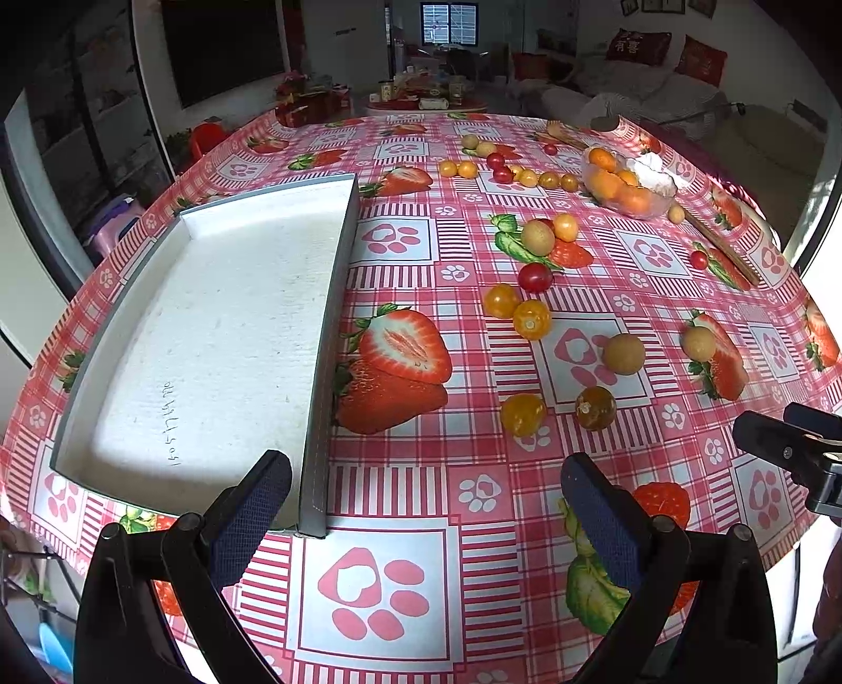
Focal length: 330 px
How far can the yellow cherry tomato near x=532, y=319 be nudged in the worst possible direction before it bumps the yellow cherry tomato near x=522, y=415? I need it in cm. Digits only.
4.3

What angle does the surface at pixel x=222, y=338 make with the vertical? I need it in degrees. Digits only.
89

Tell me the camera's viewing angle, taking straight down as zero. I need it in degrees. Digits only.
38

